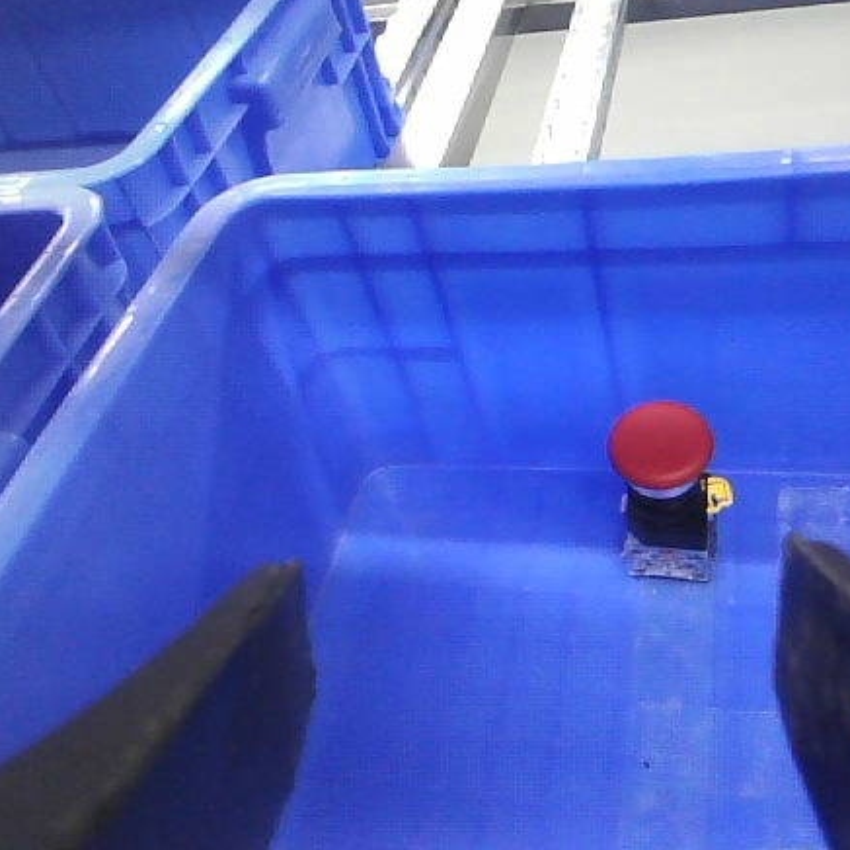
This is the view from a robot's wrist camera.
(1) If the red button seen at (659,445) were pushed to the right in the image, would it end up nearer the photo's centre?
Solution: no
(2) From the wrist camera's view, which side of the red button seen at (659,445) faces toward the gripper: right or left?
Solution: left
